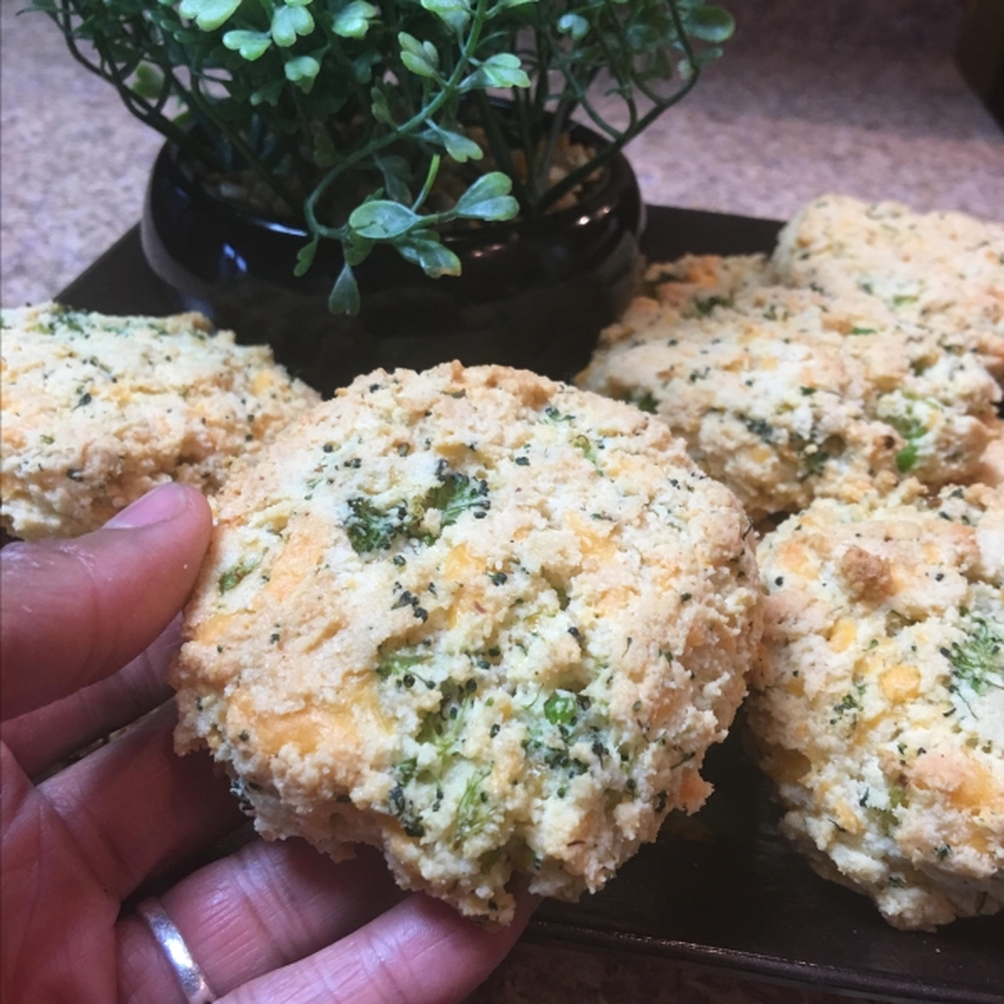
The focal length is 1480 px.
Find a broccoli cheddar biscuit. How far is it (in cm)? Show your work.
Location: (469, 630)
Edge pixels: (178, 660), (755, 604)
Apparent size = √((755 − 178)² + (660 − 604)²) = 580 px
Actual size ≈ 8.7 cm
Distance from the camera = focal length × actual size ÷ apparent size = 1480 × 8.7 ÷ 580 = 22.2 cm
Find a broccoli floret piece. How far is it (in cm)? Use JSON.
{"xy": [459, 496], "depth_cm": 23.8}
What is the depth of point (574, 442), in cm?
25.0
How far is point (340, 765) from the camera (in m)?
0.211
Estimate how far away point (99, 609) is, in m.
0.214
